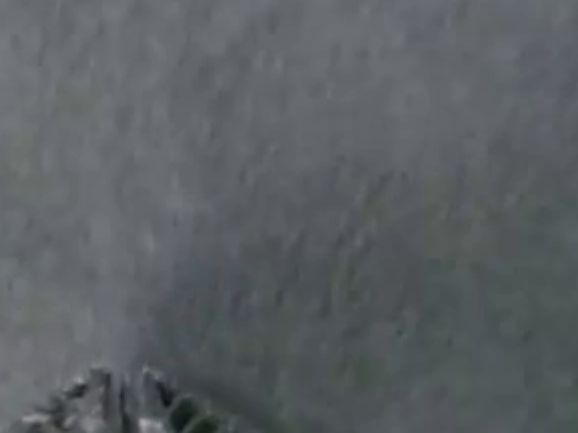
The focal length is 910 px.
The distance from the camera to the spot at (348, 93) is 12 centimeters.
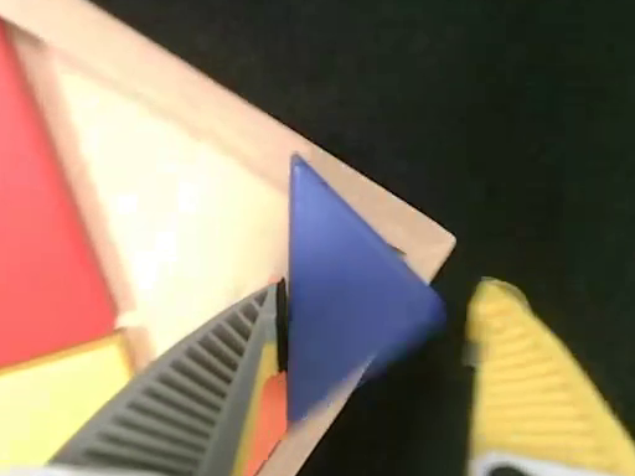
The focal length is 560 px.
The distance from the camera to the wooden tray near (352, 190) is 14 centimeters.
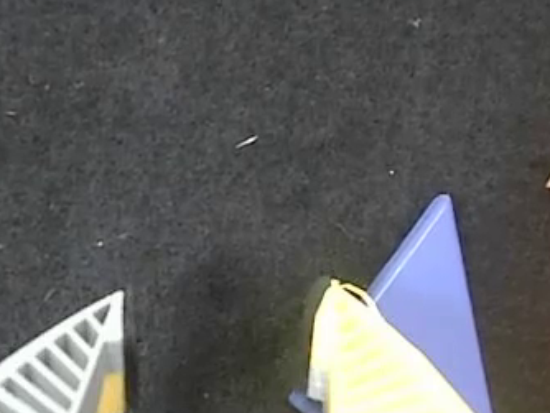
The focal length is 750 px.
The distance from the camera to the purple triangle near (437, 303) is 14 centimeters.
